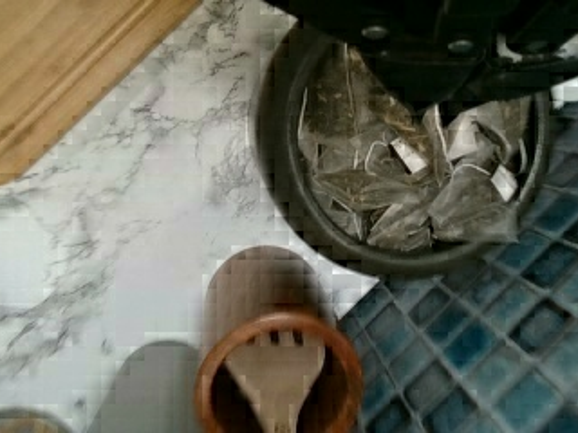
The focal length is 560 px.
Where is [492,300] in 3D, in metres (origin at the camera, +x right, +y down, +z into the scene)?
(0.123, 0.051, 0.331)

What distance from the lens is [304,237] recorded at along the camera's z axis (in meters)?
0.292

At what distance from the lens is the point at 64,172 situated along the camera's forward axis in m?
0.398

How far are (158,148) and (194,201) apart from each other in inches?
1.75

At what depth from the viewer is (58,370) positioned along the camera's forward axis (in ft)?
1.412

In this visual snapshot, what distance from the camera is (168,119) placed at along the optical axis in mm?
397

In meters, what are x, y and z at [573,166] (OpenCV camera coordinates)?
(0.193, -0.034, 0.366)

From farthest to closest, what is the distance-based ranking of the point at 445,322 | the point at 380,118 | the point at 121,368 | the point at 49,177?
the point at 121,368, the point at 49,177, the point at 445,322, the point at 380,118

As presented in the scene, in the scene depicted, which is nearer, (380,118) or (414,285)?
(380,118)

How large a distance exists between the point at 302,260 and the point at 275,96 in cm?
17.8

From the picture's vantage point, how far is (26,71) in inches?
14.39

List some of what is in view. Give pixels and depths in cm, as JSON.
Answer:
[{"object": "brown utensil holder", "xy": [259, 285], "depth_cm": 33.5}, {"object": "open black canister", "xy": [286, 181], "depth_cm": 27.6}]

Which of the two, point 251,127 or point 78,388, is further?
point 78,388

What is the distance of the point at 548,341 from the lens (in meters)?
0.274

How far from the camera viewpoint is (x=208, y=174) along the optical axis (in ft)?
1.340

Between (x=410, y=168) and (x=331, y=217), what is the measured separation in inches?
1.88

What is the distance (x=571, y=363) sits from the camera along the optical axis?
0.832ft

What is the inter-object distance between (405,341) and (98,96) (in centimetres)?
25.9
